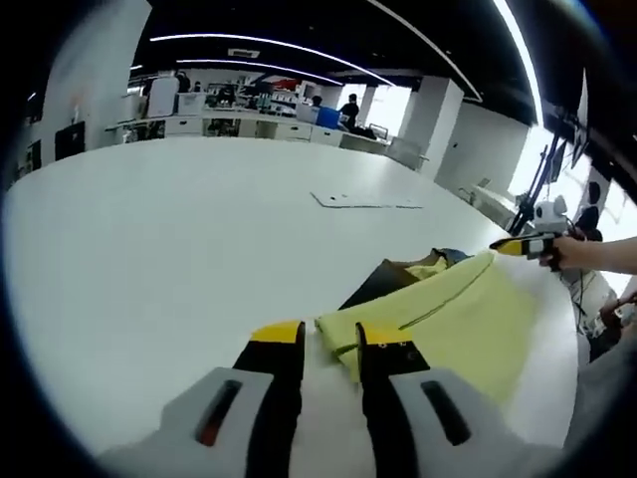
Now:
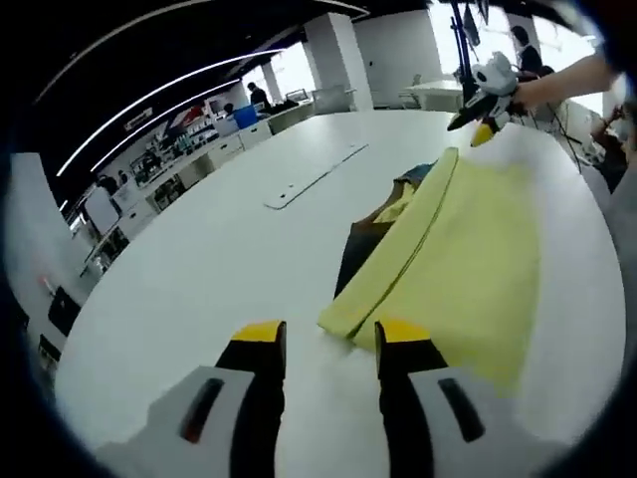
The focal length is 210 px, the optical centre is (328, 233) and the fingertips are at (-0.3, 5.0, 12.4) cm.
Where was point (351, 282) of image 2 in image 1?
[361, 306]
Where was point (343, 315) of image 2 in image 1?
[342, 329]
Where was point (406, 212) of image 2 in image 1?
[433, 279]
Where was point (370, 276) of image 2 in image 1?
[380, 311]
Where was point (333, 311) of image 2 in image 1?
[335, 321]
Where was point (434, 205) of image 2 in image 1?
[457, 287]
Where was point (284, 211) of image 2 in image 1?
[328, 212]
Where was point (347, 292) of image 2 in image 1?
[354, 312]
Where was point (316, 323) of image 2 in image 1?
[315, 321]
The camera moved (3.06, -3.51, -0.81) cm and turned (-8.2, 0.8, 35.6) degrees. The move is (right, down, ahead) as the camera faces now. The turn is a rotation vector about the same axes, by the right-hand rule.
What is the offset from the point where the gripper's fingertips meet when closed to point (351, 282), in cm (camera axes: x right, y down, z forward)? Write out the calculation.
Same point in image 1: (361, 306)
Lens distortion: small
Corrected for the turn = (361, 306) rotated by (8.2, -0.8, -35.6) degrees = (384, 245)
Disparity in y = 245 - 282 = -37 px
Pixels from centre = 245 - 233 = 12 px
Depth = (focal length · move down - pixels from centre · move ahead) / disparity = (210 · (-3.51) - 12 · (-0.81)) / (-37) = (-737.1 - (-9.72)) / (-37) = -727.38 / (-37) = 19.7 cm
Right of the camera = (x - centre x) · depth / focal length = (351 - 328) · 19.7 / 210 = 2.2 cm
Down from the camera = (y - centre y) · depth / focal length = (282 - 233) · 19.7 / 210 = 4.6 cm
Offset = (right, down, depth) - fingertips = (2.2, 4.6, 19.7) - (-0.3, 5.0, 12.4) = (2.5, -0.4, 7.3) cm
Is that point where the fingertips would close? no
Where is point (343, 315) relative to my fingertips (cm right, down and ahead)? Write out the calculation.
Same point in image 1: (342, 329)
Lens distortion: small
Corrected for the turn = (342, 329) rotated by (8.2, -0.8, -35.6) degrees = (381, 273)
Disparity in y = 273 - 315 = -42 px
Pixels from centre = 273 - 233 = 40 px
Depth = (focal length · move down - pixels from centre · move ahead) / disparity = (210 · (-3.51) - 40 · (-0.81)) / (-42) = (-737.1 - (-32.4)) / (-42) = -704.7 / (-42) = 16.8 cm
Right of the camera ≈ 1.3 cm
Down from the camera ≈ 6.9 cm
Offset = (right, down, depth) - fingertips = (1.3, 6.9, 16.8) - (-0.3, 5.0, 12.4) = (1.6, 1.9, 4.4) cm
Is that point where the fingertips would close? no
